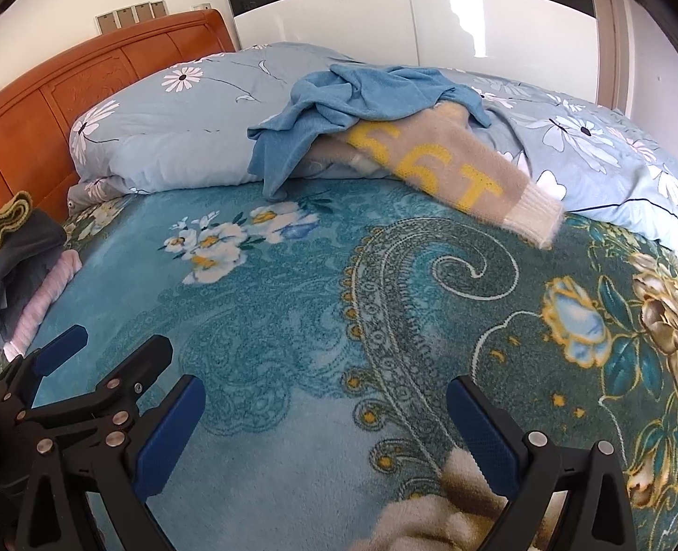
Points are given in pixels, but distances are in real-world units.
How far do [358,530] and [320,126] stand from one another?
1.075 feet

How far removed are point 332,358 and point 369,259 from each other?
100 millimetres

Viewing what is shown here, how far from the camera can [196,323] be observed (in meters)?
0.24

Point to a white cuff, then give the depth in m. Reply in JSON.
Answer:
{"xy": [534, 212], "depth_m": 0.244}

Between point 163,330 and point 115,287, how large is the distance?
15.6 cm

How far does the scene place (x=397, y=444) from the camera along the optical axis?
0.465 ft

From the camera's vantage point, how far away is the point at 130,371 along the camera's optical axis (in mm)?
102

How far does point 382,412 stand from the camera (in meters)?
0.16

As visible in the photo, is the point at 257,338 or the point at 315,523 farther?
the point at 257,338

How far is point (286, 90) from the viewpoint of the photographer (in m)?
0.87

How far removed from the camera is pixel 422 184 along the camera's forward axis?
298mm

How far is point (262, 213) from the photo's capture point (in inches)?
13.57

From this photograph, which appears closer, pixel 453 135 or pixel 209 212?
pixel 453 135

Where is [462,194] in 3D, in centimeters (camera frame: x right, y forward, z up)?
(13.4, 28.2, 8.9)

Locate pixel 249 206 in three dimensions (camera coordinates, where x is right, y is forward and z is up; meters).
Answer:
(-0.119, 0.366, 0.094)

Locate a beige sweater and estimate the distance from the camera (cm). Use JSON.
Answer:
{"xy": [447, 161], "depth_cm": 28.9}

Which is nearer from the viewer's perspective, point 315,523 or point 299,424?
point 315,523

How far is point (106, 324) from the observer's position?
25.7cm

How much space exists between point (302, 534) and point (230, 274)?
0.24 meters
